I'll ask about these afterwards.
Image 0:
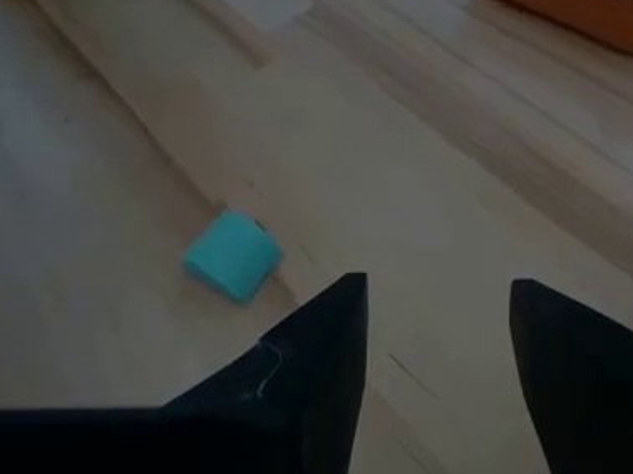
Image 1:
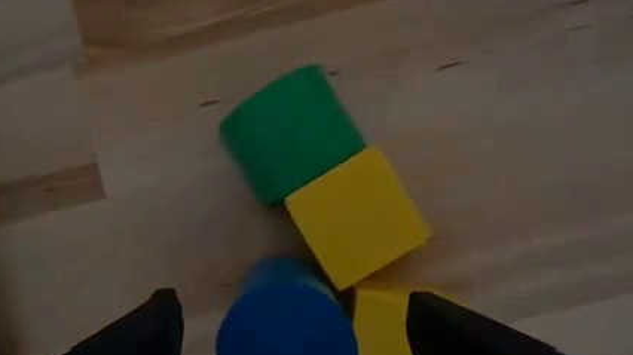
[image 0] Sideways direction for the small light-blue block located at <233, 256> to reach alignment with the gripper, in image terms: right.
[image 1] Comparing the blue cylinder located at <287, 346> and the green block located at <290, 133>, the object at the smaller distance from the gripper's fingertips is the blue cylinder.
